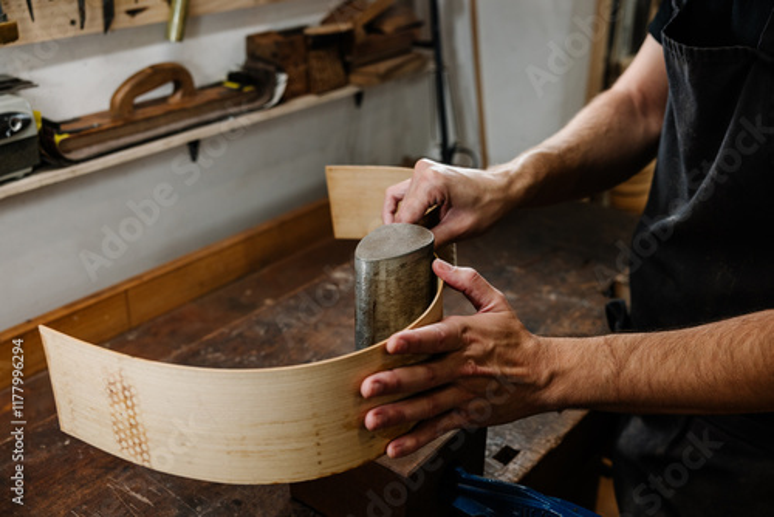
Could you work out the distance between the cylindrical metal tube located at <392, 280> and the hand tool on wall located at <150, 113>? Round it. Spell it out.
Thirty inches
How much distance separates the camera from the cylindrical metal tube located at <392, 280>? Round it. Spell it out.
Forty inches
Can you tell how far the hand tool on wall located at <150, 113> is from the camera? Round it. Spell it out.
Sixty-five inches
Determine whether the surface at <324, 81> or the surface at <102, 384> is closer to the camera.
The surface at <102, 384>
how far away is the surface at <706, 347> from the camera in this shot
Round it. Spell it out.
Thirty-nine inches
Calculate the distance from the surface at <706, 347> to the surface at <324, 81>. Round it. Spell it out.
Forty-three inches
Could you estimate how far the surface at <720, 355> is from the camera? Round it. Spell it out.
Thirty-nine inches
